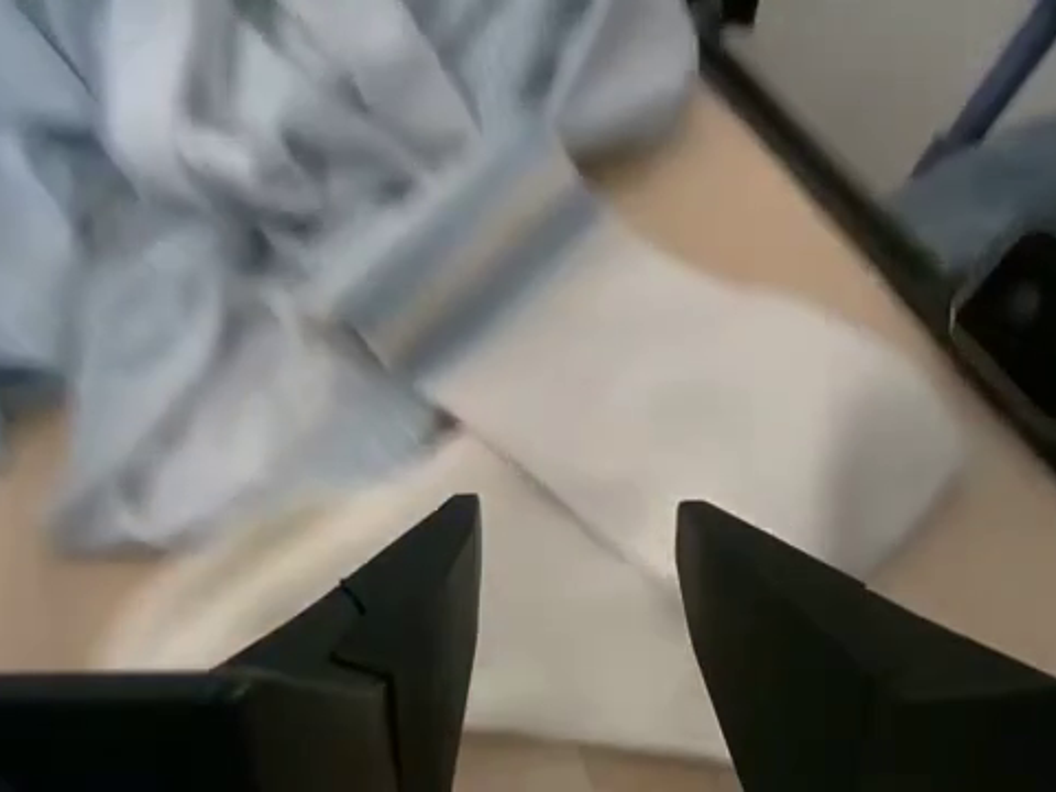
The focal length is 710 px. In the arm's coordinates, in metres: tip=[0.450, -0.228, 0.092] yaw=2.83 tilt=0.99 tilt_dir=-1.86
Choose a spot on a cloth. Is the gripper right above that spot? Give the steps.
Cloth: pixel (135, 163)
Going straight down, the gripper lands at: (568, 665)
Error right in the picture ≈ -0.138 m
Error up in the picture ≈ 0.154 m
Picture right, in the arm's axes = (cos(yaw), sin(yaw)) = (cos(2.83), sin(2.83)) = (-0.952, 0.307)
Picture up, in the arm's axes = (-sin(yaw), cos(yaw)) = (-0.307, -0.952)
Move = error right × picture right + error up × picture up = -0.138 × (-0.952, 0.307) + 0.154 × (-0.307, -0.952) = (0.084, -0.189) m
Target = tip + move = (0.450, -0.228) + (0.084, -0.189) = (0.534, -0.417) m
Distance to move = √(0.084² + (-0.189)²) = 0.207 m
Lined up (within 0.02 m)? 0.207 ≥ 0.02, so no
